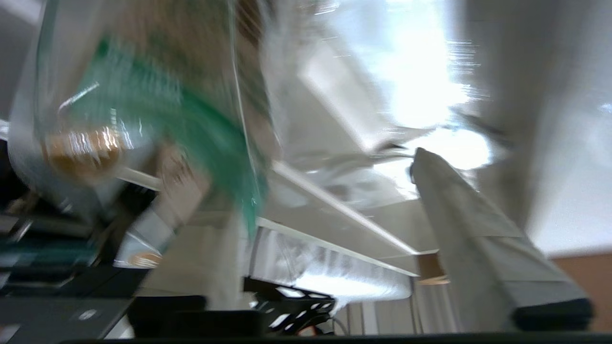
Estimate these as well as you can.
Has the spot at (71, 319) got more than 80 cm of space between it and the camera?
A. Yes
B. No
B
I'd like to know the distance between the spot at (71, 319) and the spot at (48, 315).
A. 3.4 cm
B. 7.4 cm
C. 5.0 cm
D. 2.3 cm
D
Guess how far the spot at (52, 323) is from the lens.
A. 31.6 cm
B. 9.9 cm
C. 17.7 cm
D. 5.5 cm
A
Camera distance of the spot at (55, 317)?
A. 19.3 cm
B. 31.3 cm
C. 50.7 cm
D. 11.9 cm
B
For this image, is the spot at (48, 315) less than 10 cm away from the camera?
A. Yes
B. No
B
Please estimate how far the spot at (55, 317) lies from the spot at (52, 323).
1.0 cm
